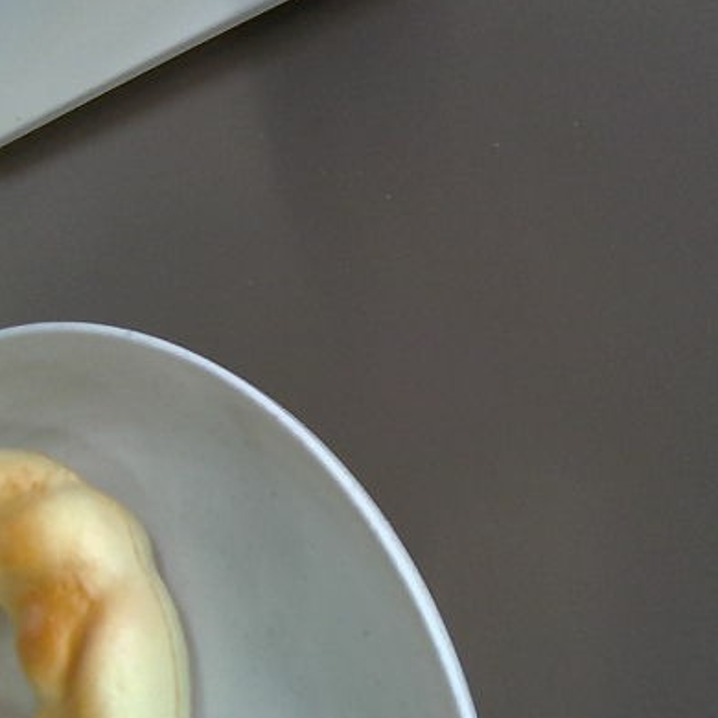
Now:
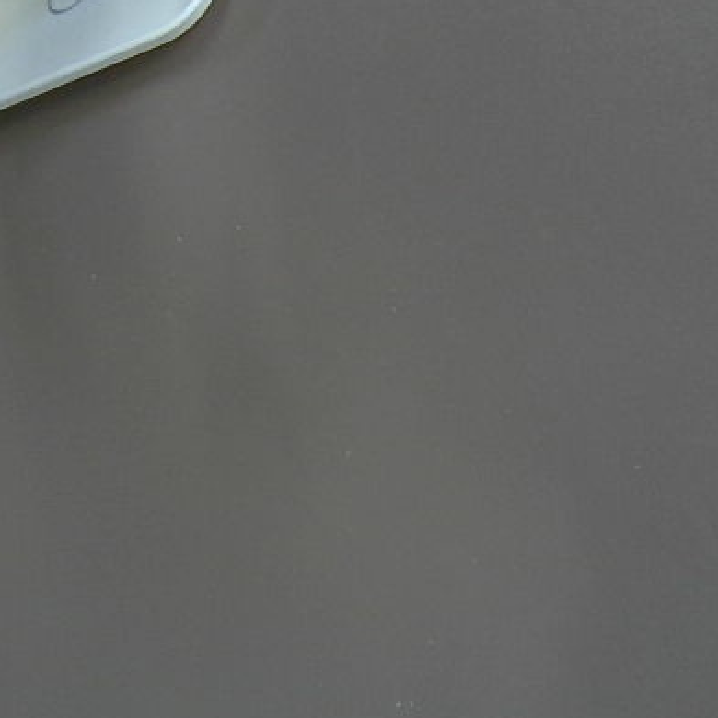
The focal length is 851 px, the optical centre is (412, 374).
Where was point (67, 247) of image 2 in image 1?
[345, 179]
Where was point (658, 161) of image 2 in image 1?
out of view
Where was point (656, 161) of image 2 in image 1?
out of view
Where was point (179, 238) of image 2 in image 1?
[488, 158]
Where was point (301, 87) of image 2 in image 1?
out of view
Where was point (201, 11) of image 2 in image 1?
out of view
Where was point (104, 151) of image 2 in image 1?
[385, 64]
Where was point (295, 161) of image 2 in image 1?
[637, 54]
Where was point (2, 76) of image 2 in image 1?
out of view
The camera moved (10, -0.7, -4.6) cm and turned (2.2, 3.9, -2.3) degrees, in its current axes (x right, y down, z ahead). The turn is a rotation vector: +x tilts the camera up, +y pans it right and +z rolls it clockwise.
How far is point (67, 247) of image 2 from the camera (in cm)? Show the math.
In image 1: (345, 179)
Lens distortion: small
Corrected for the turn = (345, 179) rotated by (-2.2, -3.9, 2.3) degrees = (294, 208)
Disparity in x = 294 - 67 = 227 px
Pixels from centre = 294 - 412 = -118 px
Depth = (focal length * move right - pixels from centre * move ahead) / disparity = (851 * 10 - (-118) * (-4.6)) / 227 = (8510 - 542.8) / 227 = 7967.2 / 227 = 35.1 cm
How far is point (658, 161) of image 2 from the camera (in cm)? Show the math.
In image 1: out of view, so can't triangulate
Depth by eye: about 28.1 cm
